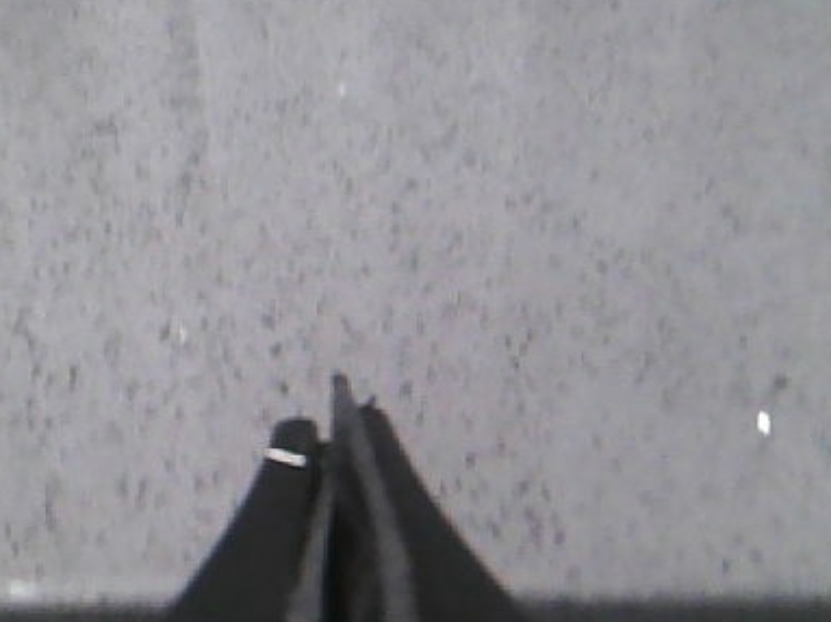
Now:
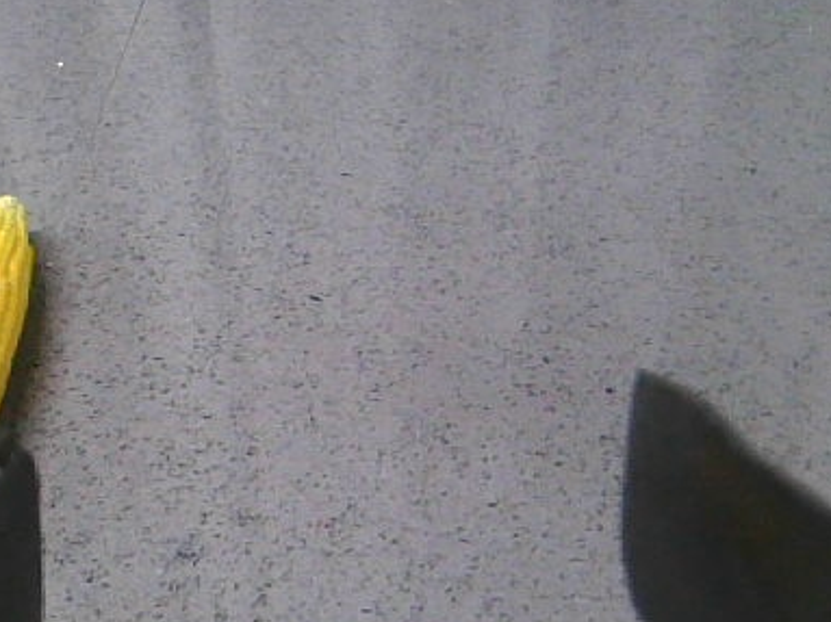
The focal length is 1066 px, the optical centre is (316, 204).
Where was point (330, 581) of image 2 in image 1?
[278, 145]
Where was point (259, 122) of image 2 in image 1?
out of view
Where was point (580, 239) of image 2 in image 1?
out of view
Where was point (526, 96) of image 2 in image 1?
out of view
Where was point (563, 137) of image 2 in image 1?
out of view
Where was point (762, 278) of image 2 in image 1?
out of view
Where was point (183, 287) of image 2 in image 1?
out of view
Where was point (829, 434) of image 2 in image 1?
out of view
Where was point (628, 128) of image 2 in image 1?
out of view
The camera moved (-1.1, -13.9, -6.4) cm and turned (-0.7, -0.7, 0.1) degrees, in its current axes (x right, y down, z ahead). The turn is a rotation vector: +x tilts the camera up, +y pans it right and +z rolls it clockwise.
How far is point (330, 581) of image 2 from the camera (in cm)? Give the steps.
Match in image 1: (278, 145)
Lens distortion: small
Without the rotation = (278, 145) rotated by (0.7, 0.7, -0.1) degrees = (291, 132)
Parallax in y = 132 - 581 = -449 px
Pixels from centre = 132 - 204 = -72 px
Depth = (focal length * move down - pixels from centre * move ahead) / parallax = (1066 * (-13.9) - (-72) * (-6.4)) / (-449) = (-14817.4 - 460.8) / (-449) = -15278.2 / (-449) = 34.0 cm
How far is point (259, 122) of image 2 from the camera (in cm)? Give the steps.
Match in image 1: out of view, so can't triangulate
Depth ≈ 57.7 cm
